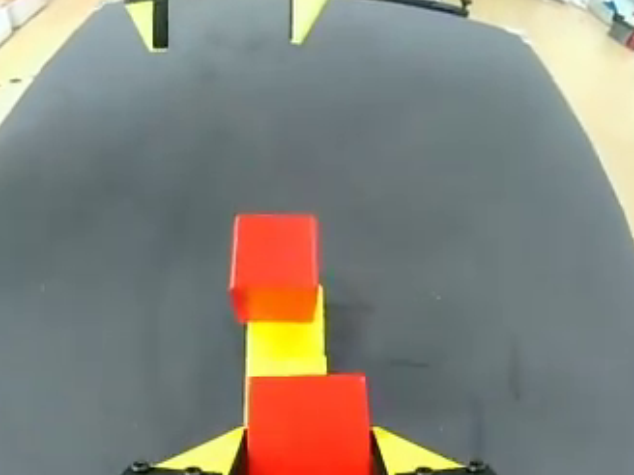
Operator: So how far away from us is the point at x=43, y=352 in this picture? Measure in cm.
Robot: Approximately 22.1 cm.
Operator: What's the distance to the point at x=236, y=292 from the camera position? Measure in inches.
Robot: Depth: 5.3 in.
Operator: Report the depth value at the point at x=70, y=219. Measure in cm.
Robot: The depth is 28.2 cm.
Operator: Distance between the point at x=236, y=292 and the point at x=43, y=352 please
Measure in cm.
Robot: I get 18.6 cm.
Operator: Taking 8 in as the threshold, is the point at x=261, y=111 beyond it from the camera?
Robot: Yes.
